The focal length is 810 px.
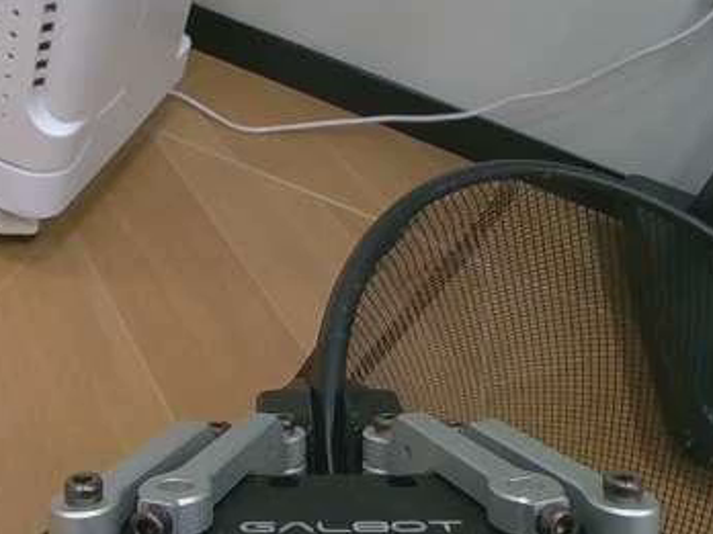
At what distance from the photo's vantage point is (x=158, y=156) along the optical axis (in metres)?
0.842

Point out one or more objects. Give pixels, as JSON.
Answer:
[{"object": "white cable", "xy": [445, 117]}, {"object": "mesh", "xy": [548, 395]}]

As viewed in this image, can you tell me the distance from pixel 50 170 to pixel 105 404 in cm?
17.8

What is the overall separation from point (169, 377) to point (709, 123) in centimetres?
75.7

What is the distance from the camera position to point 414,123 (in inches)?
42.55

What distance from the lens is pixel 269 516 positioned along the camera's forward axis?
162 millimetres

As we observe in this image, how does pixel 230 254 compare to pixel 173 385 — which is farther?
pixel 230 254

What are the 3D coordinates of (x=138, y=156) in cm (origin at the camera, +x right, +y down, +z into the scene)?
(-22.9, -11.7, 82.6)

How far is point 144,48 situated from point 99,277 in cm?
20.1

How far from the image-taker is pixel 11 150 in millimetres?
567

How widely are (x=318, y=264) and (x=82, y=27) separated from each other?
1.131 feet

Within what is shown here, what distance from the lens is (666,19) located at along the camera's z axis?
3.157ft

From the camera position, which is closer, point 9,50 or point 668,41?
point 9,50

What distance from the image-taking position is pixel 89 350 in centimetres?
60.4

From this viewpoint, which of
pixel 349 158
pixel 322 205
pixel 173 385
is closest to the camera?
pixel 173 385

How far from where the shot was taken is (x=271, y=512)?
163 mm

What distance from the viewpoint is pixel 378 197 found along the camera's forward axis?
0.930 meters

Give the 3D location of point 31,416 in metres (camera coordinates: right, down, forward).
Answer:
(-0.223, 0.103, 0.541)
